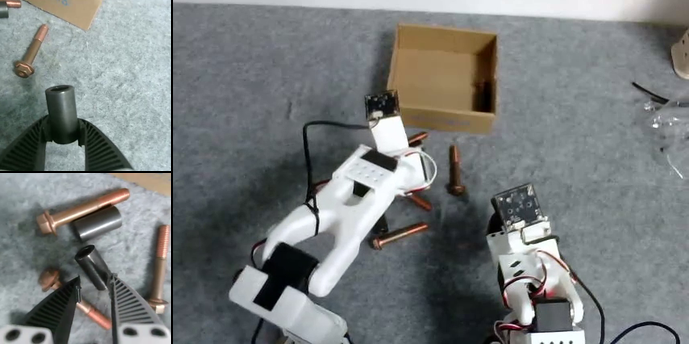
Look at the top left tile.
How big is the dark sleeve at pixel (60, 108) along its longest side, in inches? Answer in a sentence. At its longest, the dark sleeve at pixel (60, 108) measures roughly 1.6 inches.
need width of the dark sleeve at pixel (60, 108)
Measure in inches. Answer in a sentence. To fit around the dark sleeve at pixel (60, 108), the fingers should spread 0.7 inches.
